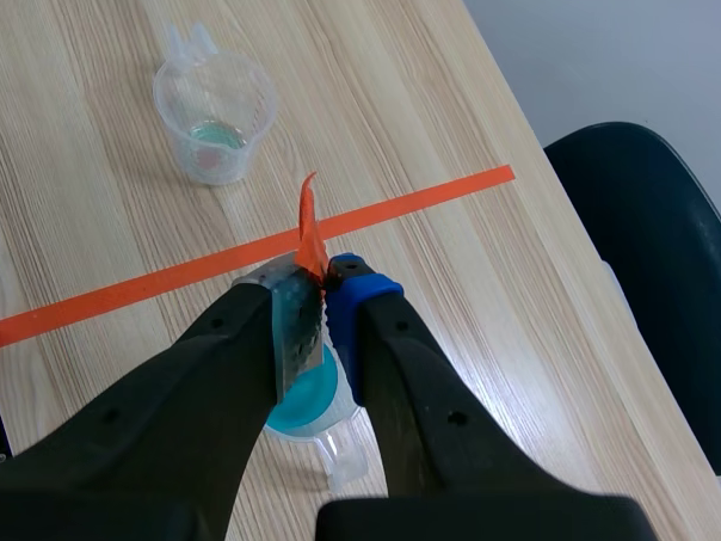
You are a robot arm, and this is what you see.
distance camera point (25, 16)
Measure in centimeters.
42.4 centimeters
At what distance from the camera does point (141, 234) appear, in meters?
0.402 meters
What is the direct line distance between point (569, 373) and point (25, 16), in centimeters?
64.0 centimeters
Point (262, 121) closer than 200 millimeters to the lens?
No
